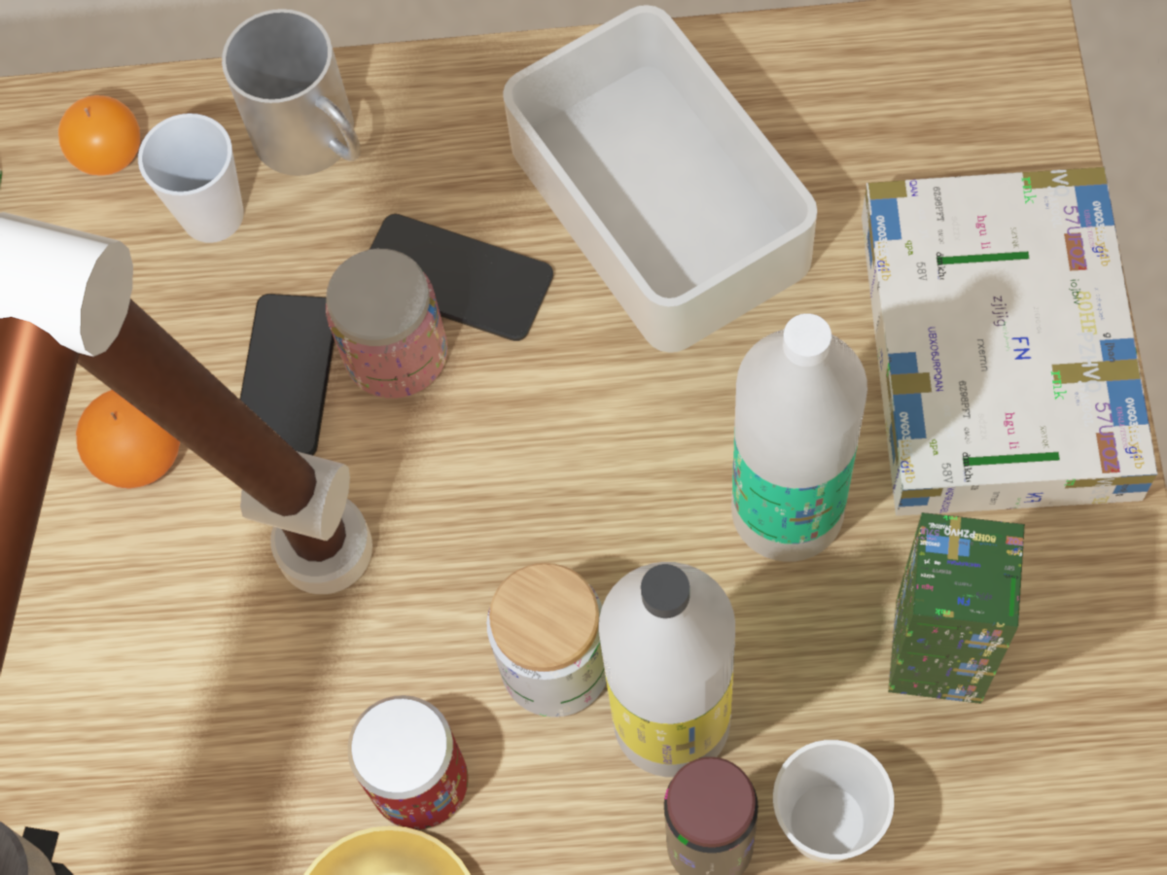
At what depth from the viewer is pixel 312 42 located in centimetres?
165.8

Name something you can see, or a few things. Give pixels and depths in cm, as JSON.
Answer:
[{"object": "cup", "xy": [832, 800], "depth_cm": 146.4}, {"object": "phone", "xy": [472, 276], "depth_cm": 164.4}]

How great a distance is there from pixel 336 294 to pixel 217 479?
0.188 meters

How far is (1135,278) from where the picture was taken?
91.36 inches

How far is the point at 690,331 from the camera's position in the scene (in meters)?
1.593

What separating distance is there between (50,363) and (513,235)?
75.2cm

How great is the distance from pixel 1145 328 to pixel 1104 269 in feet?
2.534

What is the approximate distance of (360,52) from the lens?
1746 millimetres

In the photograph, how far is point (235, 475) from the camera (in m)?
1.295

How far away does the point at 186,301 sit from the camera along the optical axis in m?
1.659

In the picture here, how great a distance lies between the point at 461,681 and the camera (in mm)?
1519

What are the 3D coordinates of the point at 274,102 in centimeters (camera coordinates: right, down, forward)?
(-24.7, -26.8, 159.5)

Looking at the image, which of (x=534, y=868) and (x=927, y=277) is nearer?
(x=534, y=868)

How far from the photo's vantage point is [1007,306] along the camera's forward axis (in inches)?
61.13

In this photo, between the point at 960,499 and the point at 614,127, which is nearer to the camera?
the point at 960,499

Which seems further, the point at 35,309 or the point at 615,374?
the point at 615,374

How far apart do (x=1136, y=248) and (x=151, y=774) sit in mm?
1367

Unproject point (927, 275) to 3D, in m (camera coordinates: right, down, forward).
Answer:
(0.270, -0.127, 1.567)
